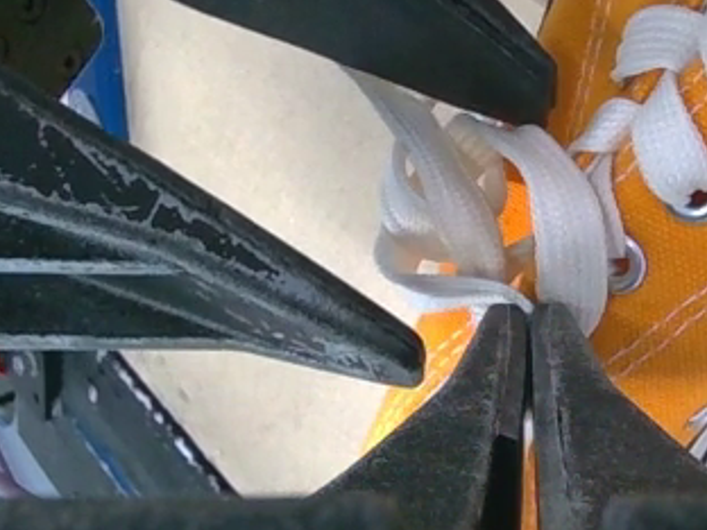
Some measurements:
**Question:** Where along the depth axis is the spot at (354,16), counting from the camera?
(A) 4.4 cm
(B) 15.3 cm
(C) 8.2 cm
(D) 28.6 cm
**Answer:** B

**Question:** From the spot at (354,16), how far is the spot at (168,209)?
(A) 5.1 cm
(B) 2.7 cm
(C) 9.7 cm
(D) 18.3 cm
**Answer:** A

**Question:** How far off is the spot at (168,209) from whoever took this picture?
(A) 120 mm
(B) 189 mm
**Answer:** A

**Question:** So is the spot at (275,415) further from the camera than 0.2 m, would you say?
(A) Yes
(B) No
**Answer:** A

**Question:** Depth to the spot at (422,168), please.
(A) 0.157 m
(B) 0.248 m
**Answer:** A

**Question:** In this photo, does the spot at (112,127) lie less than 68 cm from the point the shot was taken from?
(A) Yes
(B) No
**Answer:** A

